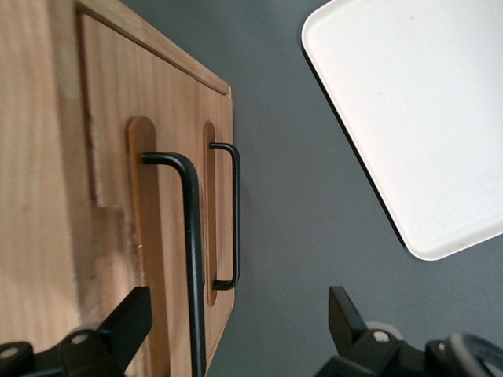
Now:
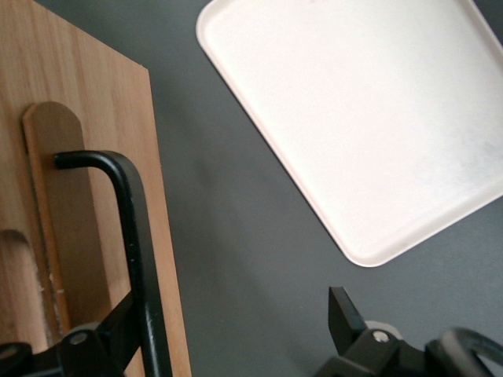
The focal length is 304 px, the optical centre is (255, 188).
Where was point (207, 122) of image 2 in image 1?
[296, 117]
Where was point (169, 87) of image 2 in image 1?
[266, 81]
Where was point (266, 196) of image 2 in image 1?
[341, 189]
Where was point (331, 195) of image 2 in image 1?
[401, 194]
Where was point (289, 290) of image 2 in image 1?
[350, 274]
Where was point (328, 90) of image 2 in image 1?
[413, 100]
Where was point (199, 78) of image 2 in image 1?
[295, 76]
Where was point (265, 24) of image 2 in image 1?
[364, 33]
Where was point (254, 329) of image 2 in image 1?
[312, 304]
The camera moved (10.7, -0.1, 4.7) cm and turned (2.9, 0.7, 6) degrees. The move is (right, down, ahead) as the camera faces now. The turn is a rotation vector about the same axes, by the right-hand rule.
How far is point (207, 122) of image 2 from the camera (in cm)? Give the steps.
Same point in image 1: (296, 117)
Lens distortion: small
With the camera's turn undone = (296, 117) rotated by (-2.9, -0.7, -6) degrees = (285, 129)
Disparity in x = 285 - 207 = 78 px
Pixels from centre = 285 - 255 = 30 px
Depth = (focal length * move right - pixels from centre * move ahead) / disparity = (304 * 10.7 - 30 * 4.7) / 78 = (3252.8 - 141) / 78 = 3111.8 / 78 = 39.9 cm
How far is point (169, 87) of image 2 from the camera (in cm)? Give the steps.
Same point in image 1: (266, 81)
Lens distortion: small
With the camera's turn undone = (266, 81) rotated by (-2.9, -0.7, -6) degrees = (252, 98)
Disparity in x = 252 - 169 = 83 px
Pixels from centre = 252 - 255 = -3 px
Depth = (focal length * move right - pixels from centre * move ahead) / disparity = (304 * 10.7 - (-3) * 4.7) / 83 = (3252.8 - (-14.1)) / 83 = 3266.9 / 83 = 39.4 cm
